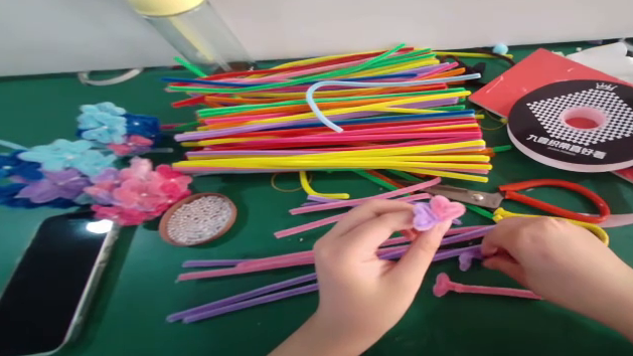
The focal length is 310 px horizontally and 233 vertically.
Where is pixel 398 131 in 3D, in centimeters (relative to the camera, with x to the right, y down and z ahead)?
(8.8, -6.7, 33.2)

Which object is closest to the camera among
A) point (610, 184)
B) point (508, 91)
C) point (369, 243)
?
point (369, 243)

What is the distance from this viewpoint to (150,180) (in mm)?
359

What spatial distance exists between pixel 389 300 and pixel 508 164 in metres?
0.226

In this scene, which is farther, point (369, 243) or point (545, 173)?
point (545, 173)

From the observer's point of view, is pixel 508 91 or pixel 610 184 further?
pixel 508 91

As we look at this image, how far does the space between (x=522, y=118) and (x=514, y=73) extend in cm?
10.6

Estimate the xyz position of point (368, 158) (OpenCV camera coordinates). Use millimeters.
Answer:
(52, -26, 316)

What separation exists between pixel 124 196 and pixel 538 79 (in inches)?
18.38

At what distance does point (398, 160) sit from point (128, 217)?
266 mm

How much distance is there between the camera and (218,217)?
1.201ft

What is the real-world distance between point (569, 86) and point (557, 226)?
0.770ft

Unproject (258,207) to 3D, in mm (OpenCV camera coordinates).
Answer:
(-55, 40, 365)

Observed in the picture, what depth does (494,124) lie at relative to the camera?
0.322m

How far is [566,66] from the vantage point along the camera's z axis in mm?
314

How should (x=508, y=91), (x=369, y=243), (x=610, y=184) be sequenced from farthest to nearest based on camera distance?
1. (x=508, y=91)
2. (x=610, y=184)
3. (x=369, y=243)

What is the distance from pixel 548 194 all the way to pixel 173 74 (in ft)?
1.881

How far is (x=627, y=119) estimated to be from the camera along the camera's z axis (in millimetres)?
230

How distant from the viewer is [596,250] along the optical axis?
164 mm

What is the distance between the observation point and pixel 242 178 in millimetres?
392

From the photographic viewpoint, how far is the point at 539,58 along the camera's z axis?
1.082 ft

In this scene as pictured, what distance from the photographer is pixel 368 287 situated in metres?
0.174
